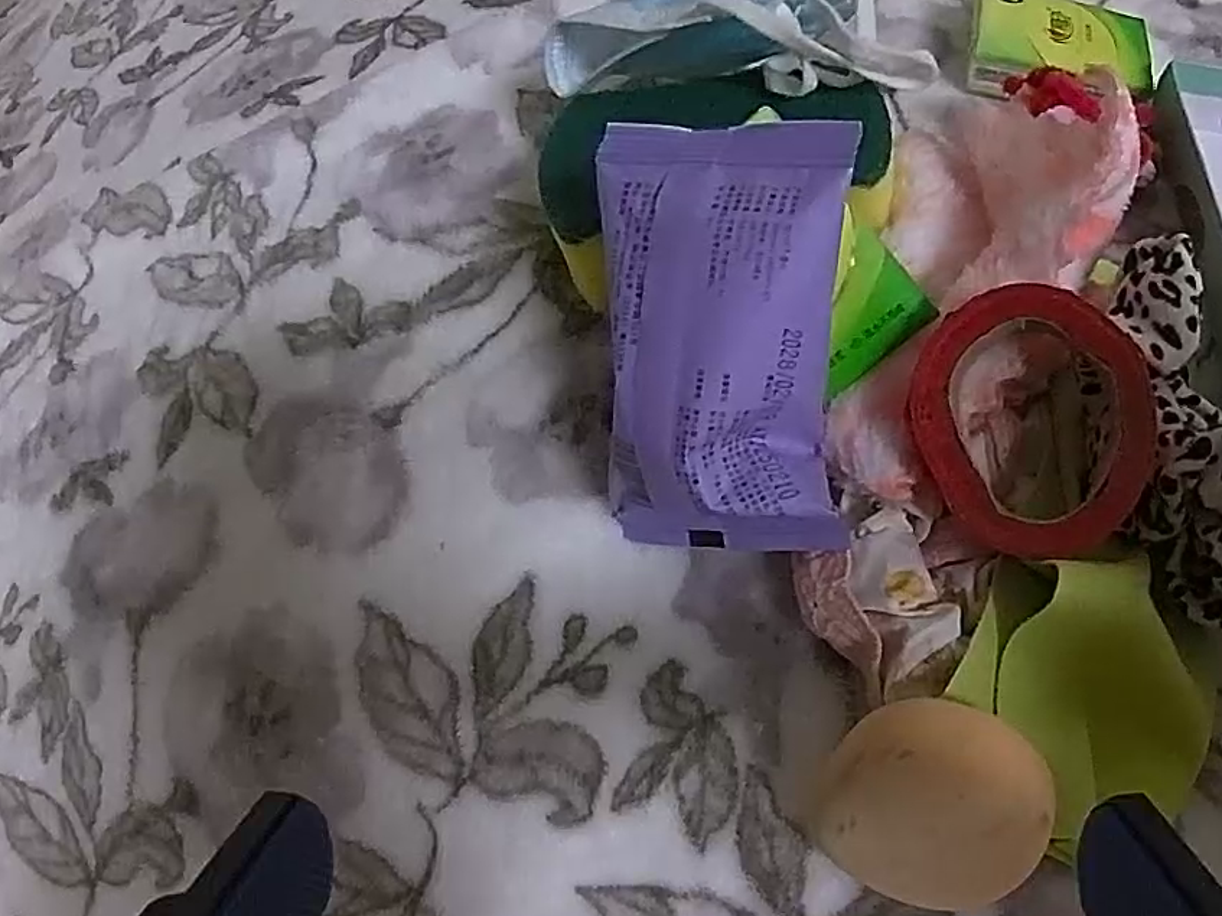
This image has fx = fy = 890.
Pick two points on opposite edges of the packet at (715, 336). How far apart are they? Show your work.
True span ~ 4.7 cm
Edge pixels: (611, 336), (828, 336)
Span in pixels = 828 - 611 = 217 px
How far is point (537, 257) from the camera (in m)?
0.26
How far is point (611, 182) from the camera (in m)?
0.19
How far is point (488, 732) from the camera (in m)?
0.21
